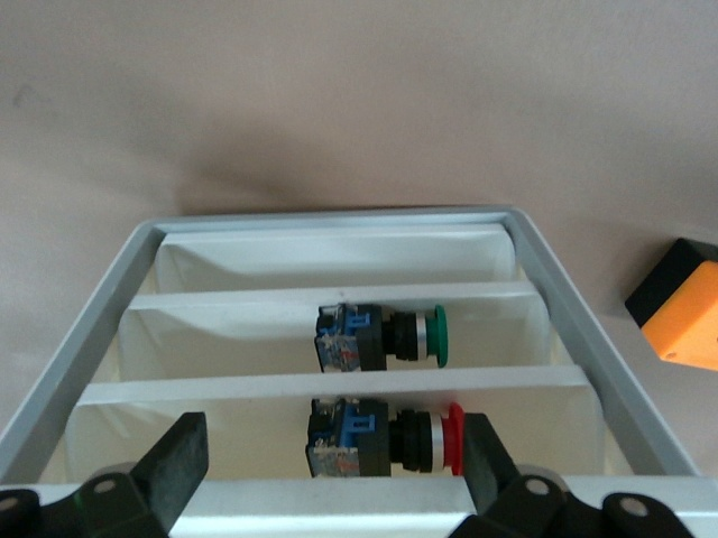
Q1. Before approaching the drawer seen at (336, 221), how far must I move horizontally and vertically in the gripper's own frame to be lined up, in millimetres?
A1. left: 9 millimeters / up: 87 millimeters

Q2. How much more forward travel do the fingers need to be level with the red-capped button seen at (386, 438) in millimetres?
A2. ~42 millimeters

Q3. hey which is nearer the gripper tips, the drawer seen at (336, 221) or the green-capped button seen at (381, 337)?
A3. the green-capped button

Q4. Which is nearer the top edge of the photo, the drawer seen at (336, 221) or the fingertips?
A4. the drawer seen at (336, 221)

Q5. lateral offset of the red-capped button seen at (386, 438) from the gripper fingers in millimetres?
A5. right: 22 millimeters

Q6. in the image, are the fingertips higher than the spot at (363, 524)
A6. yes

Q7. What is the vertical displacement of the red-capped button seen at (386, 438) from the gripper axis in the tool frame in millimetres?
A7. down: 20 millimeters

